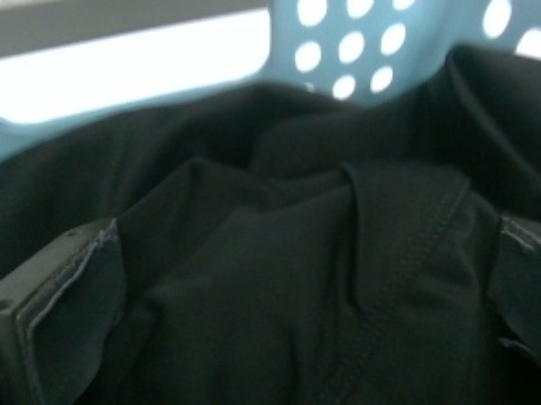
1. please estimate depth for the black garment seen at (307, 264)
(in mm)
94
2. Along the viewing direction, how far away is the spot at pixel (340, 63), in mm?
128
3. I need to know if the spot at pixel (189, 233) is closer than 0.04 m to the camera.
Nope
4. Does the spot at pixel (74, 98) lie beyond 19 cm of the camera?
Nope
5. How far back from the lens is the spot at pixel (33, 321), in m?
0.059
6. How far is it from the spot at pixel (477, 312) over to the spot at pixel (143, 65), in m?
0.103
